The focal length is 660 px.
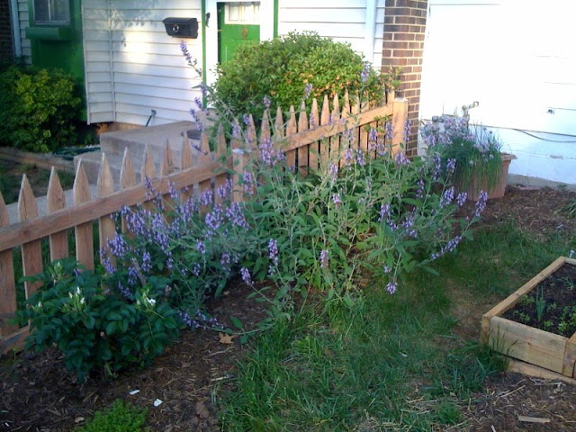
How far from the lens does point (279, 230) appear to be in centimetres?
412

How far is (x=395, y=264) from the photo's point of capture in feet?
13.6

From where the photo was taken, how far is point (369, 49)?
23.8ft

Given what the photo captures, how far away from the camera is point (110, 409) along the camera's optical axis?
3.20 m

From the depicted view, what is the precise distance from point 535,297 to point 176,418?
2.06 meters

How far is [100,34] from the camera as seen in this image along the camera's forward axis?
1035 centimetres

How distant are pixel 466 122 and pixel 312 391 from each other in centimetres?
392

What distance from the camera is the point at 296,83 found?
19.1 feet

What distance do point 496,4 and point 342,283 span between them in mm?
3879

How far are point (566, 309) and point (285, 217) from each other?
1.65m

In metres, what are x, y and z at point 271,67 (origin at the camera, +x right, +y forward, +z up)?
(-0.15, 5.82, 1.31)

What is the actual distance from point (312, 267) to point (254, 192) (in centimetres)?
91

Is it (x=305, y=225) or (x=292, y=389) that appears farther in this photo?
(x=305, y=225)

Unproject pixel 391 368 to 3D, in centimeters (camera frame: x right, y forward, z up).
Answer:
(53, 335, -78)

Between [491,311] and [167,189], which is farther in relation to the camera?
[167,189]

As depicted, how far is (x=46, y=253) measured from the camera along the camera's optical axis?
5355 mm

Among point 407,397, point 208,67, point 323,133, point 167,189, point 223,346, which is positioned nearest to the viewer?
point 407,397

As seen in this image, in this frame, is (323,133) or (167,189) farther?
(323,133)

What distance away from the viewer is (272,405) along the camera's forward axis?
3121mm

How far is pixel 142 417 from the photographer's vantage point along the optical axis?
3.08m

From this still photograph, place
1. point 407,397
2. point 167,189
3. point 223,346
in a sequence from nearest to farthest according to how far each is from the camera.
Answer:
point 407,397
point 223,346
point 167,189

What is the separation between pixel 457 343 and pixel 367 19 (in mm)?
4605

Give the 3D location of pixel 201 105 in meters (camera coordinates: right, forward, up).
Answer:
(-0.61, 4.64, 0.78)
